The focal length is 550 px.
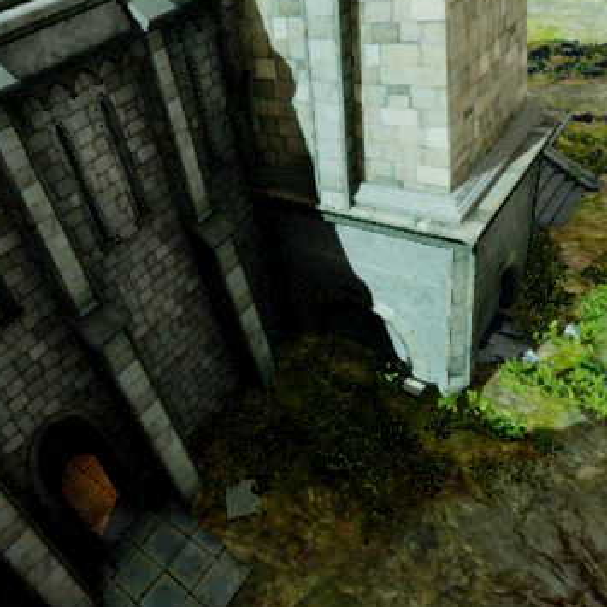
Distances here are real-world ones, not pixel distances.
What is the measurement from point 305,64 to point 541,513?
9965mm

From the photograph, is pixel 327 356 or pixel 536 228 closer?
pixel 327 356

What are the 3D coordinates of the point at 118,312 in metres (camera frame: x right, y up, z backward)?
(-3.43, -0.14, -9.74)

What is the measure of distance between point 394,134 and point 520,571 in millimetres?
8429

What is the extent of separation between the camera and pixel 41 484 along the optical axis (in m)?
10.1

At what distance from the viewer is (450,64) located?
30.7ft

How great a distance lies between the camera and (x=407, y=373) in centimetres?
1440

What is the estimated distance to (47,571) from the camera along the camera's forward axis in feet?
31.9

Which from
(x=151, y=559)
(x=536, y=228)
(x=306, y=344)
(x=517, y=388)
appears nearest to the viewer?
(x=151, y=559)

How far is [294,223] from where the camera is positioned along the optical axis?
13152mm

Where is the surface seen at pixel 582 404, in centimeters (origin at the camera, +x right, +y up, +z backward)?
(598, -214, -1329)

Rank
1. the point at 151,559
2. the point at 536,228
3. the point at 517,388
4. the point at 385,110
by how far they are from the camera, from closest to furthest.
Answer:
the point at 385,110 < the point at 151,559 < the point at 517,388 < the point at 536,228

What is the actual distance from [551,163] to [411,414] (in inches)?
452

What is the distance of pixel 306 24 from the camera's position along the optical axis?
9.56 metres

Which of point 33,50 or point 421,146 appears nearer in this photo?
point 33,50

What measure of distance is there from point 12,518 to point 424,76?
10287 millimetres

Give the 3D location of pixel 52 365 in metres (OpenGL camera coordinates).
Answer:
(-4.65, -1.12, -9.62)

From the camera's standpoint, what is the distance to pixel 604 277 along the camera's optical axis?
51.6 ft

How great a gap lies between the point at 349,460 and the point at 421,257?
477cm

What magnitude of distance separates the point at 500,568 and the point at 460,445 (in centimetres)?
243

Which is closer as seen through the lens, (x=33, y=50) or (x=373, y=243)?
(x=33, y=50)

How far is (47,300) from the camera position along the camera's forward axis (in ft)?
30.2

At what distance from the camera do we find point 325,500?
12.2 meters
